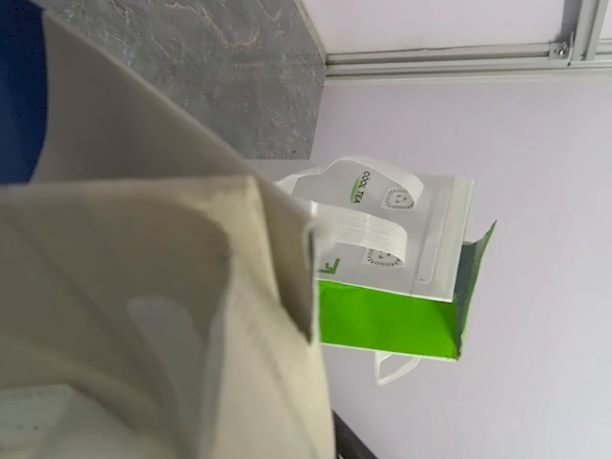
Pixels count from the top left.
The distance from the camera to the surface at (566, 274) is 682 millimetres.
Between the surface at (469, 457) and the surface at (459, 274), the one that comes first in depth is the surface at (459, 274).
The surface at (411, 76) has a depth from the camera of 824 millimetres.
Looking through the camera, the surface at (422, 187) is about 402 millimetres away.
